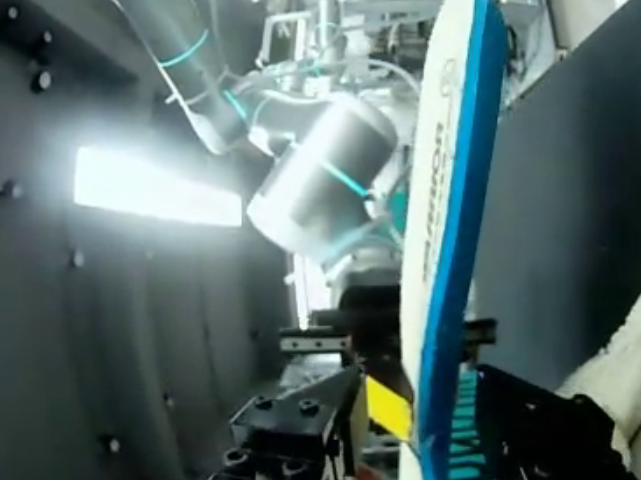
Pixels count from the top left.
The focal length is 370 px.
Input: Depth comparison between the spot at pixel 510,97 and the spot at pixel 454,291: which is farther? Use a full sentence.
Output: Between the spot at pixel 454,291 and the spot at pixel 510,97, the one that lies farther from the camera is the spot at pixel 510,97.
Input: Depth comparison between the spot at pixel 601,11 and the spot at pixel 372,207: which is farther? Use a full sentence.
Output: Between the spot at pixel 372,207 and the spot at pixel 601,11, the one that lies farther from the camera is the spot at pixel 601,11.
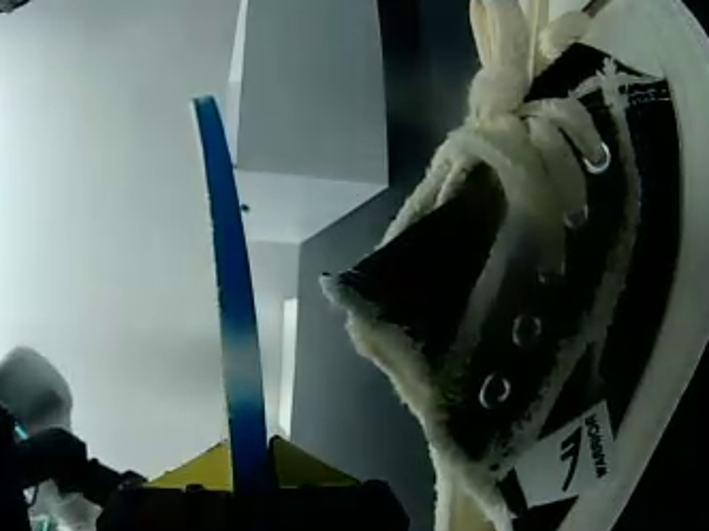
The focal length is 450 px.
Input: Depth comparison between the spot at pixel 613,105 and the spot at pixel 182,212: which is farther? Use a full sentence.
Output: Between the spot at pixel 182,212 and the spot at pixel 613,105, the one that lies farther from the camera is the spot at pixel 182,212.
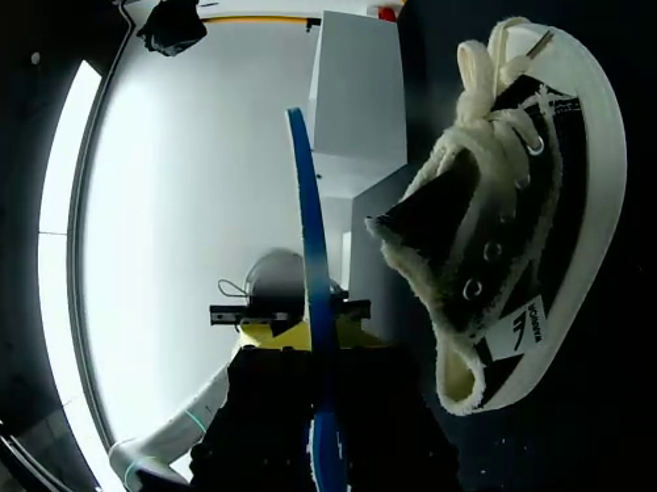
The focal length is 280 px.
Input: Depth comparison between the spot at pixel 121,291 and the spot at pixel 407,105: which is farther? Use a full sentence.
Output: Between the spot at pixel 407,105 and the spot at pixel 121,291, the one that lies farther from the camera is the spot at pixel 121,291.
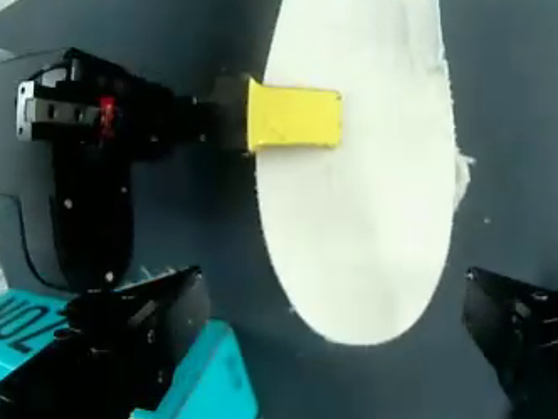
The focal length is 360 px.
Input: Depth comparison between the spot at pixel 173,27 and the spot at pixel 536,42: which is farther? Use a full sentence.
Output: Between the spot at pixel 536,42 and the spot at pixel 173,27, the one that lies farther from the camera is the spot at pixel 173,27.
